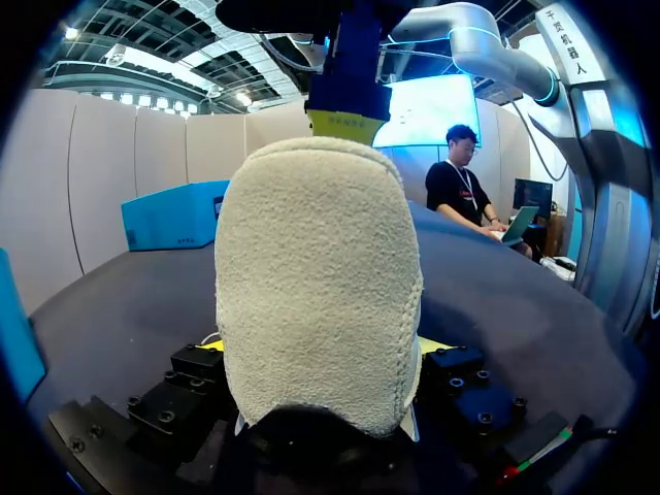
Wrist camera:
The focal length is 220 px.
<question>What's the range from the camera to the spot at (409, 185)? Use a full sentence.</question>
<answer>The spot at (409, 185) lies at roughly 2.0 m from the camera.</answer>
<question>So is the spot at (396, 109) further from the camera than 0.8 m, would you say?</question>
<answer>yes</answer>
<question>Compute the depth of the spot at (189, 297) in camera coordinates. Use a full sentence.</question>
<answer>The range from the camera to the spot at (189, 297) is 0.2 m.</answer>
